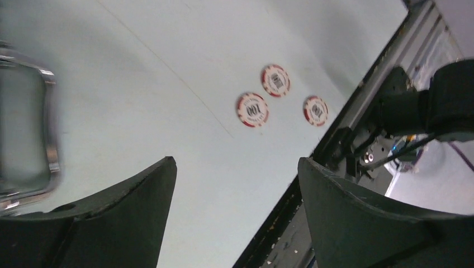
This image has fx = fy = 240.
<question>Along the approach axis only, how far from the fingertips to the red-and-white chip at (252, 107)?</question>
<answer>122 millimetres from the fingertips.</answer>
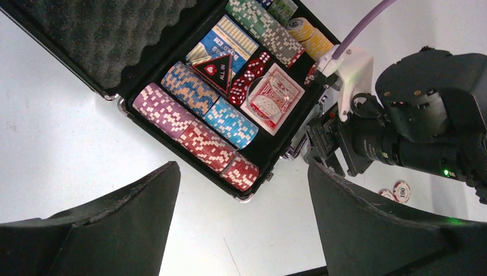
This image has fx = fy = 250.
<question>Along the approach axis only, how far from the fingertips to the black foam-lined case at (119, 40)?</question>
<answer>154 millimetres from the fingertips.</answer>
